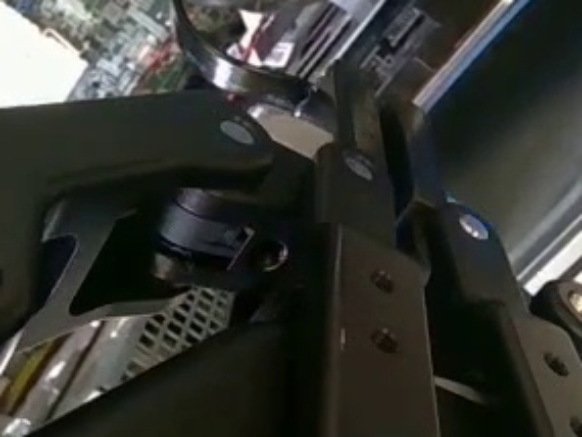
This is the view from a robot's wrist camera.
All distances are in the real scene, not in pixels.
1. Now find how far the spot at [115, 278] is from the spot at [384, 337]. A rough figure will do.
Best guess: 4cm.
2. Estimate how far from the lens the spot at [478, 39] is. A rough figure will do.
Looks like 18cm.
3. Distance of the spot at [382, 158] from the lens? A rough figure will do.
The spot at [382, 158] sits about 13cm away.
4. Let me know the depth of the spot at [115, 278]. A rough figure will do.
Roughly 11cm.
5. How much is the distance from the spot at [382, 158] to the spot at [225, 219]? A rough figure will do.
They're about 3cm apart.
